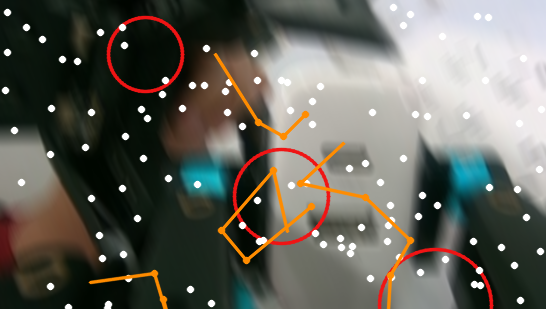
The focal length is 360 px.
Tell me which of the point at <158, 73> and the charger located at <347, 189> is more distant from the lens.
The point at <158, 73>.
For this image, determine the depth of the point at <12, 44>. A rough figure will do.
12 cm.
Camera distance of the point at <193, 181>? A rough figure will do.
9 cm.
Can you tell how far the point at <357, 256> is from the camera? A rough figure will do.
8 cm.
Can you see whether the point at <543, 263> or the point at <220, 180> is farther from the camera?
The point at <220, 180>.
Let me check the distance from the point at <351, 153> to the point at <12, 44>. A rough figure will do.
11 cm.
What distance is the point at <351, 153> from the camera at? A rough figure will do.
8 cm.
